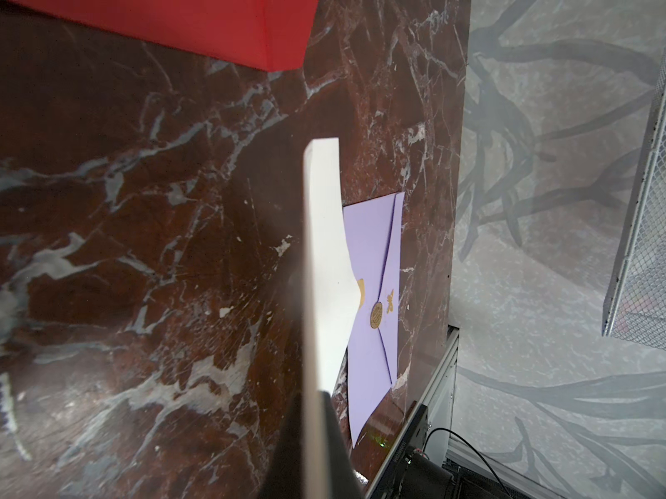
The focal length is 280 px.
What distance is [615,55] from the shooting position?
0.418 metres

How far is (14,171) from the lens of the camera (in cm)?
7.7

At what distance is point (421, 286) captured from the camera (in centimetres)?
40.4

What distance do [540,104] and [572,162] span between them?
9.9 cm

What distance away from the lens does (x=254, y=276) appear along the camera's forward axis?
0.157 metres

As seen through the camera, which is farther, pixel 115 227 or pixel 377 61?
pixel 377 61

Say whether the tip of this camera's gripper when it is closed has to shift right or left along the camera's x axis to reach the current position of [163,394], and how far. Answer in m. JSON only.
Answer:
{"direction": "left", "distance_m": 0.070}

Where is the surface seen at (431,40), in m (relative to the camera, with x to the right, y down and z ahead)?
(0.108, -0.218, 0.320)

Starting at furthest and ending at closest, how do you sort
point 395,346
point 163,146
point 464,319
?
point 464,319 > point 395,346 > point 163,146

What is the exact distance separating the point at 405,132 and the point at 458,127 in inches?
8.17

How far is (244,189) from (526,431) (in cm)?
75.6

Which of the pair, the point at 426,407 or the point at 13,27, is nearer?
the point at 13,27

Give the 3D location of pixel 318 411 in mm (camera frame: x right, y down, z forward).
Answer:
(-5, 44, 82)

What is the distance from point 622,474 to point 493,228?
1.517 ft

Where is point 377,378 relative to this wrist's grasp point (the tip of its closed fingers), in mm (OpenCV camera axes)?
(55, 83, 220)

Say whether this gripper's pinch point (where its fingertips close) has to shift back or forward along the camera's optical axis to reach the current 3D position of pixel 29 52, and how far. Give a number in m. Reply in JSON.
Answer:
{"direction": "back", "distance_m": 0.019}

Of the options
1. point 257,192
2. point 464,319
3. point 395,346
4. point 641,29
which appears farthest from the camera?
point 464,319

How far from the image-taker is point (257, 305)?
0.162m

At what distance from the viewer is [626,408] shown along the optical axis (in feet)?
1.682

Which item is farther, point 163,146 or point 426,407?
point 426,407

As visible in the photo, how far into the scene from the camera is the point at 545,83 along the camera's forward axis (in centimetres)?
46.3

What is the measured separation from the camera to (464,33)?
0.409 metres

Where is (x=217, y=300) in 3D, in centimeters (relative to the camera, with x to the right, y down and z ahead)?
(-6.0, 2.5, 14.0)

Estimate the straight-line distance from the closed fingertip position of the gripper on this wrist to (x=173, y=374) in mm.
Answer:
74

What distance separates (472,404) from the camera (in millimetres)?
673

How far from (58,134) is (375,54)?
0.726 ft

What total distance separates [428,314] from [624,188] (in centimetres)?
33.1
